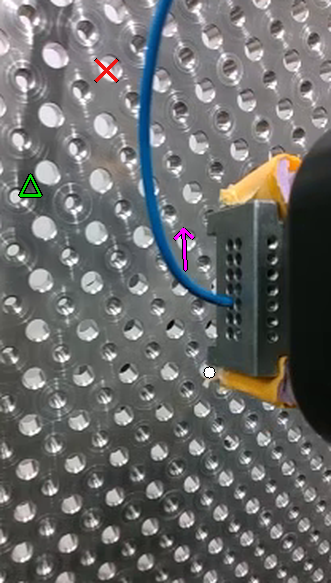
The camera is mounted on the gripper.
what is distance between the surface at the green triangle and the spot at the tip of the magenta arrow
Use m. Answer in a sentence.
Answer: The surface at the green triangle and the spot at the tip of the magenta arrow are 0.065 m apart.
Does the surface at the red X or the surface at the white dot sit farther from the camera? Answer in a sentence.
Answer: In this photo, of the surface at the red X and the surface at the white dot, the more distant one is the surface at the white dot.
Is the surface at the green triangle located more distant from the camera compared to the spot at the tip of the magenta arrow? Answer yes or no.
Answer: no
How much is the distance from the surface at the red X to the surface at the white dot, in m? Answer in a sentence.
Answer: In the real scene, the surface at the red X and the surface at the white dot are separated by 0.136 m, point to point.
